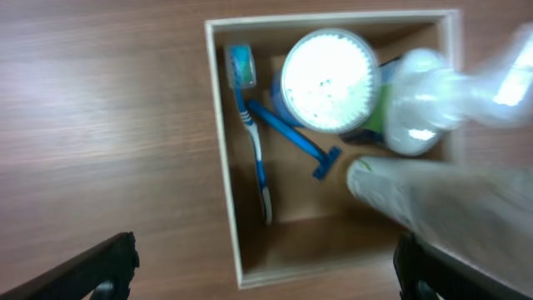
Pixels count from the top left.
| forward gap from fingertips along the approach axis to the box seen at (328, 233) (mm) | 129 |
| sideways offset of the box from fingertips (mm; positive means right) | 60 |
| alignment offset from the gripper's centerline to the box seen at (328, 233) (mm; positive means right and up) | 60, -116 |
